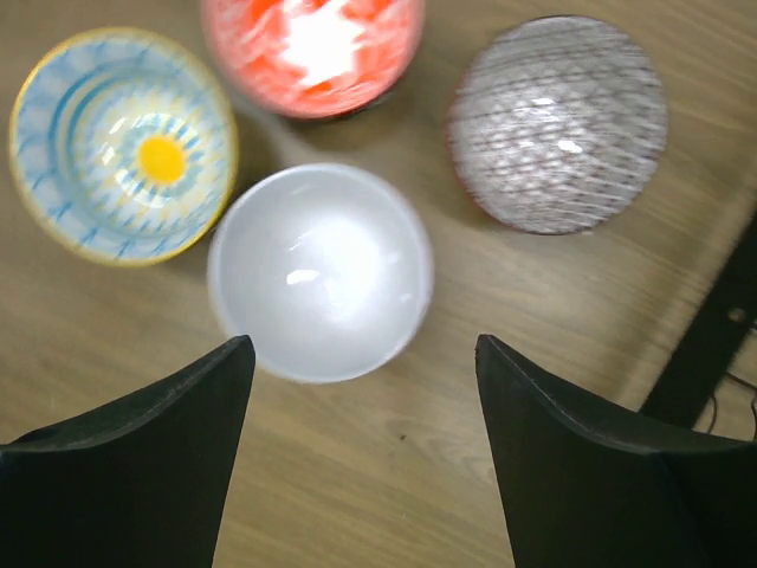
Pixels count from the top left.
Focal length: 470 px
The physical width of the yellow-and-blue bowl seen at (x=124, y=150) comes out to 12.3 cm.
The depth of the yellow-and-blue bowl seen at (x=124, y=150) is 29.4 cm.
